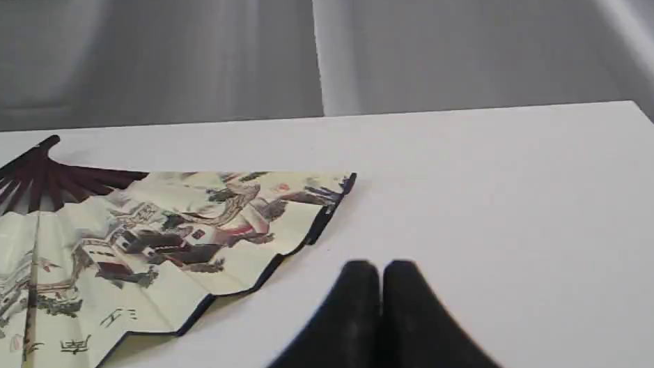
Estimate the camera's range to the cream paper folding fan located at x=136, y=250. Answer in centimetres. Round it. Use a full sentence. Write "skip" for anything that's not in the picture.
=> In camera coordinates, the cream paper folding fan located at x=136, y=250 has a depth of 47 cm.
